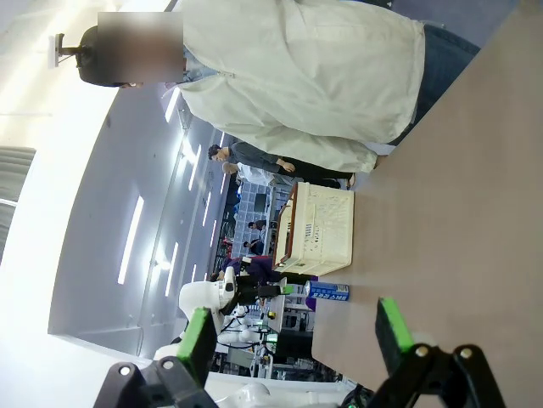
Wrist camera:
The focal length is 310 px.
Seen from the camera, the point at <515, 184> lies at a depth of 0.31 m.
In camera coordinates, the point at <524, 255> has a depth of 0.28 m.
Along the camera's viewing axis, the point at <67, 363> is 1.48 m out.
